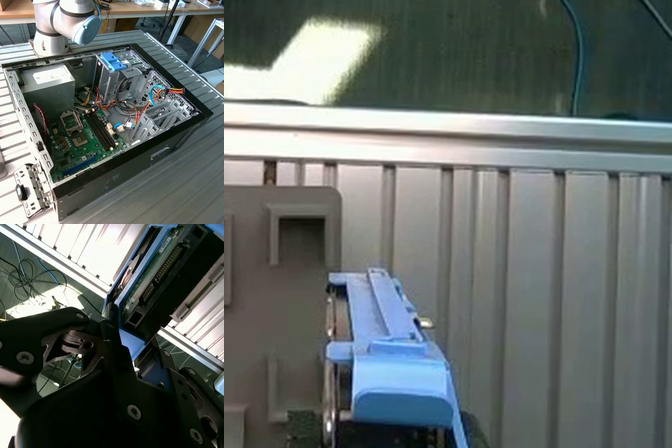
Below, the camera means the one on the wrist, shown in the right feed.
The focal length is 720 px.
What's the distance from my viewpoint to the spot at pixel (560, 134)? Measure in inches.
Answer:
20.1in
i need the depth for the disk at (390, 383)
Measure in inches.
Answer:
5.0in
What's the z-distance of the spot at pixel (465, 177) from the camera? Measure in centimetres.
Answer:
49.7cm
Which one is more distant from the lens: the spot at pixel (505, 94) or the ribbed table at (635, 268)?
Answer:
the spot at pixel (505, 94)
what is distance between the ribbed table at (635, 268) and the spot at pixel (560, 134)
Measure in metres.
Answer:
0.109m
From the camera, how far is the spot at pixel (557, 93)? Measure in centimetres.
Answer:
140.3cm
